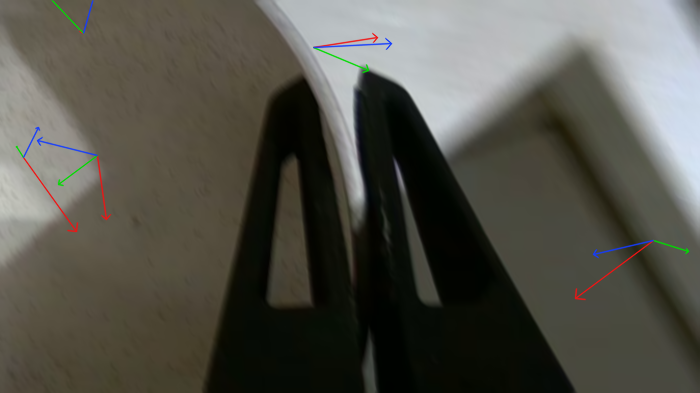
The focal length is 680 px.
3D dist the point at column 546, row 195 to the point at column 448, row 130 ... 0.173 metres
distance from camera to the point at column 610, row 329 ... 0.506 metres
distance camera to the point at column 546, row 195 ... 0.473 metres
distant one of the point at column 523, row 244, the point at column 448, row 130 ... the point at column 523, row 244
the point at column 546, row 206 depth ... 0.478 metres
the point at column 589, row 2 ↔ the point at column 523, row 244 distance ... 0.186 metres
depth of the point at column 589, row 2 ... 0.404 metres
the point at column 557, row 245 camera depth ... 0.493 metres
